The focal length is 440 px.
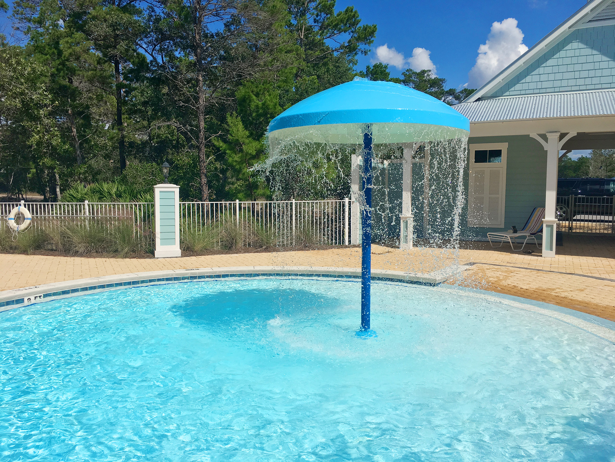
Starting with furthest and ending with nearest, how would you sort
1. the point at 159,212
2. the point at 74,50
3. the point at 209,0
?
the point at 74,50
the point at 209,0
the point at 159,212

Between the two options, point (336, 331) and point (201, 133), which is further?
point (201, 133)

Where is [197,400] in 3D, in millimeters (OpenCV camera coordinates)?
(-952, 1465, 3801)

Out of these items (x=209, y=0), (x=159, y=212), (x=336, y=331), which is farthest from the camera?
(x=209, y=0)

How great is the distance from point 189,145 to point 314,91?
702 centimetres

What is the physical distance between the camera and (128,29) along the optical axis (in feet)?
62.2

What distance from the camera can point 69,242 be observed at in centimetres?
1106

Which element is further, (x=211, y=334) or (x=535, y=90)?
(x=535, y=90)

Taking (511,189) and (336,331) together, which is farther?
(511,189)

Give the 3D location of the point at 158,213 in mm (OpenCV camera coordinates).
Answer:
(-3620, -417, 10664)

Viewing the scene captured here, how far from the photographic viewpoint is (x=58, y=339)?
533 cm

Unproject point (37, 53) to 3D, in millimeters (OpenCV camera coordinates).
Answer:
(-13345, -8771, 21797)

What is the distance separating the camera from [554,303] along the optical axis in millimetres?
6281

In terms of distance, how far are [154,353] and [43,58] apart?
21923 millimetres

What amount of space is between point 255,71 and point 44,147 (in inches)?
422

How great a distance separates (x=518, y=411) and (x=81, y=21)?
1000 inches

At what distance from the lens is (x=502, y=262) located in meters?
9.71

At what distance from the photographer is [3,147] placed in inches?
1021

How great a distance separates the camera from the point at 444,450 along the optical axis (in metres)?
3.08

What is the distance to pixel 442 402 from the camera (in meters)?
3.75

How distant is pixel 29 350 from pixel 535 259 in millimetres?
9811

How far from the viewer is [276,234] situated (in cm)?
1204

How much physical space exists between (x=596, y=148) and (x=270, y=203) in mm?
13103
